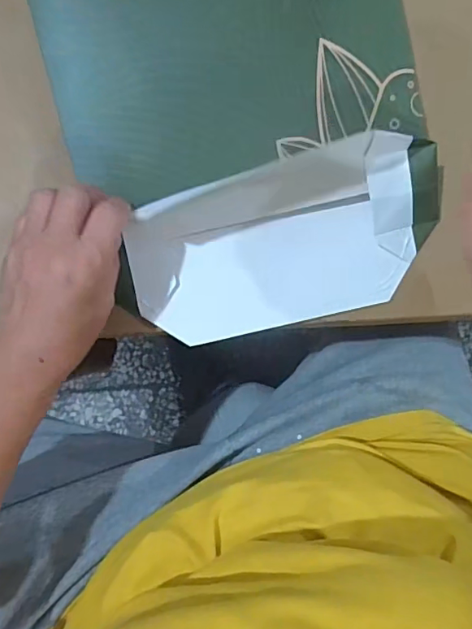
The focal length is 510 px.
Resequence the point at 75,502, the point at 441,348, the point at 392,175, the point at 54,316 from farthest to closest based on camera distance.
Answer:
the point at 441,348
the point at 75,502
the point at 392,175
the point at 54,316

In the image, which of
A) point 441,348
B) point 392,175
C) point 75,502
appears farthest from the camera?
point 441,348

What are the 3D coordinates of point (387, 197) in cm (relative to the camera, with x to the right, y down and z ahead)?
(11.4, -8.9, 37.7)

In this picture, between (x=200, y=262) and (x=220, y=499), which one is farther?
(x=200, y=262)

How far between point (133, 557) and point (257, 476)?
9.4 cm

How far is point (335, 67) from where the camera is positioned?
14.66 inches

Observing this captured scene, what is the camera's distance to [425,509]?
0.33m

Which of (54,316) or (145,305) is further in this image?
(145,305)

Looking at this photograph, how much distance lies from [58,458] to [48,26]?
13.07 inches

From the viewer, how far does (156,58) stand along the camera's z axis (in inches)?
14.92

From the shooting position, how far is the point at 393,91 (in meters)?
0.37

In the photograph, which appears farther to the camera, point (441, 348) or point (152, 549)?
point (441, 348)

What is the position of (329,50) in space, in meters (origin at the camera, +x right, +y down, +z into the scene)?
(0.070, -0.196, 0.371)

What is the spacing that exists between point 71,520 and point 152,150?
289 millimetres

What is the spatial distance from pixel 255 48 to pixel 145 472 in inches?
13.64

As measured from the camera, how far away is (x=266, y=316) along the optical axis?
401 millimetres

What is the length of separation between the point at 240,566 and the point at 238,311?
0.592ft

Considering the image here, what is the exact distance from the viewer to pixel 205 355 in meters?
1.04

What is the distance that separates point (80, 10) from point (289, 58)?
0.15 meters

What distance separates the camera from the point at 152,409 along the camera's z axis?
1.06 meters

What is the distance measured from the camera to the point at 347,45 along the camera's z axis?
1.218 feet

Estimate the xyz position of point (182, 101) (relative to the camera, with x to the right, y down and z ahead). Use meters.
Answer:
(-0.040, -0.161, 0.385)

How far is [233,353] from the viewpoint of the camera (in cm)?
102.7
